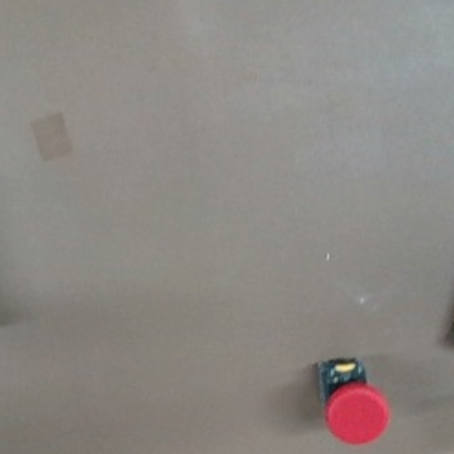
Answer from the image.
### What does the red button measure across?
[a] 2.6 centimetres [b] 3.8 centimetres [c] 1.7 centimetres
[b] 3.8 centimetres

